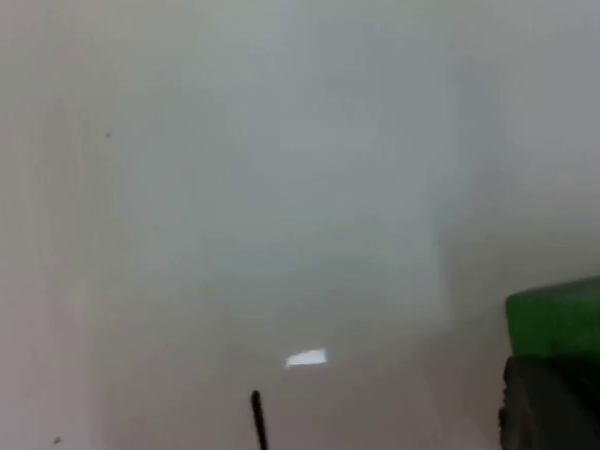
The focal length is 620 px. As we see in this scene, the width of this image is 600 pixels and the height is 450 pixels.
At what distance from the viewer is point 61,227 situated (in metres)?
0.12

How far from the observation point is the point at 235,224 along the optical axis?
0.13 metres

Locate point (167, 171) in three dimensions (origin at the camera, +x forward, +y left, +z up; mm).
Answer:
(127, 27, 11)

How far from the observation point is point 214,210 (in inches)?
5.09

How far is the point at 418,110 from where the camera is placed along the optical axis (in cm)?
14.6

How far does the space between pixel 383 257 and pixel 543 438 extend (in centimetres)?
5.9

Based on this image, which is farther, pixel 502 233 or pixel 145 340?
pixel 502 233

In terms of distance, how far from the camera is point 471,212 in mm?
147

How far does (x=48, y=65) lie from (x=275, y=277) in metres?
0.06

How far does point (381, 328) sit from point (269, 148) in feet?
0.15

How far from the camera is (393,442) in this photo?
0.14m

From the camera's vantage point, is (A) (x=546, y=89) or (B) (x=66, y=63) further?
(A) (x=546, y=89)

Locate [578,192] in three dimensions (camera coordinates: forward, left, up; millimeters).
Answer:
(157, -69, 8)

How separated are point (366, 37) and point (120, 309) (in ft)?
0.27

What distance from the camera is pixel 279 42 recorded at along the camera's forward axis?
138 mm

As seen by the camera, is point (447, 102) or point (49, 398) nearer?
point (49, 398)

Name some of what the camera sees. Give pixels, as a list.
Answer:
- green cube [567,315]

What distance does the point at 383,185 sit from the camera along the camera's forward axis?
5.56 inches
